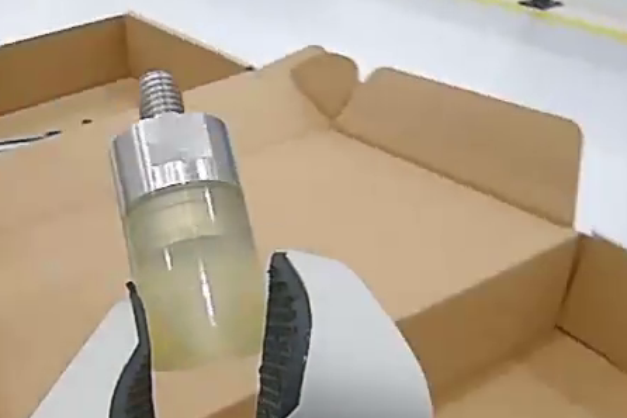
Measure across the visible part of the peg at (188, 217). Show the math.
Real size ≈ 2.3 cm
Edges: (122, 229), (246, 208)
Apparent size = sqrt((246 - 122)^2 + (229 - 208)^2) = 126 px
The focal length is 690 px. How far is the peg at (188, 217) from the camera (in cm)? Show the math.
Distance = focal length * real size / apparent size = 690 * 2.3 / 126 = 12.6 cm
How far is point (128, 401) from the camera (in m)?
0.104
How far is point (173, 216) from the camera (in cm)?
12.0
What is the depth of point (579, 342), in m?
0.376
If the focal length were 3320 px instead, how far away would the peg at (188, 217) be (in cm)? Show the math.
Distance = focal length * real size / apparent size = 3320 * 2.3 / 126 = 60.6 cm
